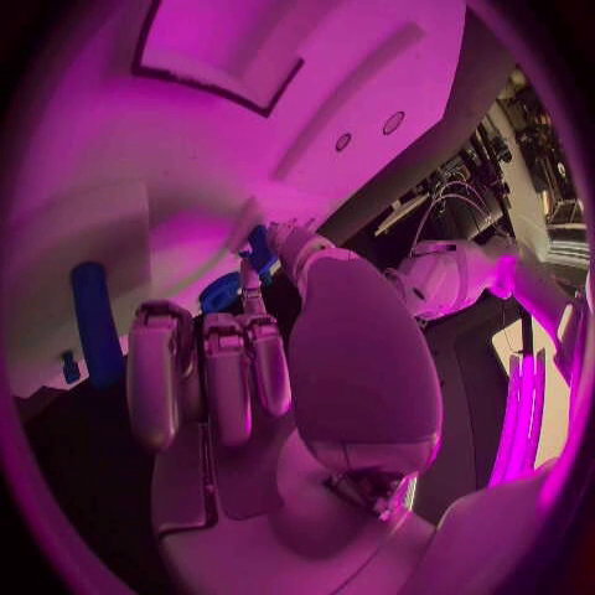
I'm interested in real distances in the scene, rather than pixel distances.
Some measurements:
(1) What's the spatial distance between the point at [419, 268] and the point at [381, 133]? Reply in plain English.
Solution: The distance separating the point at [419, 268] and the point at [381, 133] is roughly 17.6 centimeters.
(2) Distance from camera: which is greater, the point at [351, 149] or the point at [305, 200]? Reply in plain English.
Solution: Of the point at [351, 149] and the point at [305, 200], the one with the larger depth is the point at [305, 200].
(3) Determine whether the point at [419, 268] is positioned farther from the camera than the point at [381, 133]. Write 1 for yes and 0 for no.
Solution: 1
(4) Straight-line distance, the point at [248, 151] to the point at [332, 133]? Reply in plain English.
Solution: Taking depth into account, the point at [248, 151] and the point at [332, 133] are 5.0 centimeters apart.
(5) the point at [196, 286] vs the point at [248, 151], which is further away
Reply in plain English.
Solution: Between the point at [196, 286] and the point at [248, 151], the more distant from the lens is the point at [196, 286].
